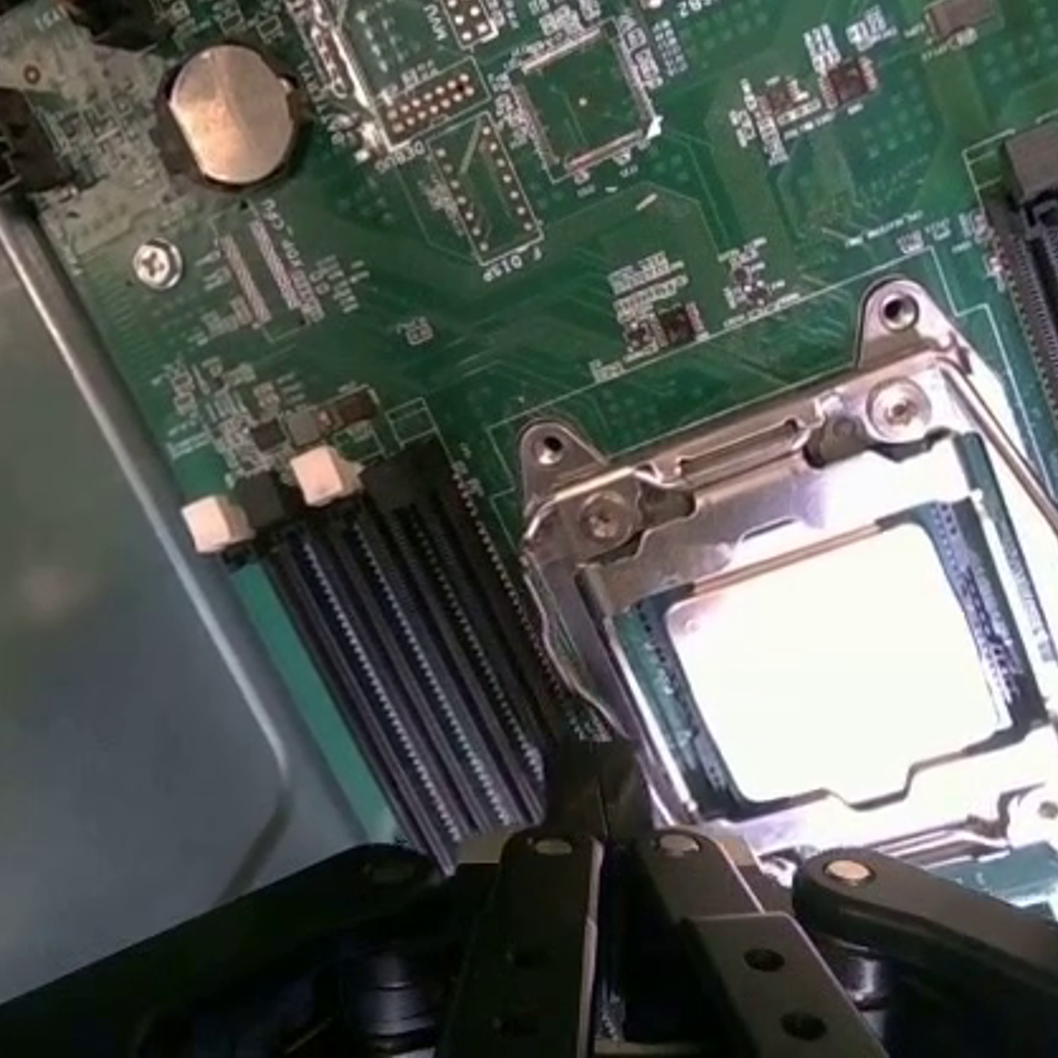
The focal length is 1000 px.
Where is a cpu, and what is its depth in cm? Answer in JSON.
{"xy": [849, 664], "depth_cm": 15.4}
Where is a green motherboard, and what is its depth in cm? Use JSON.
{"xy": [472, 224], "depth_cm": 15.3}
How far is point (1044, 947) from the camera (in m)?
0.083
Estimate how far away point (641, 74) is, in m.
0.142
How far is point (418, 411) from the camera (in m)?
0.163
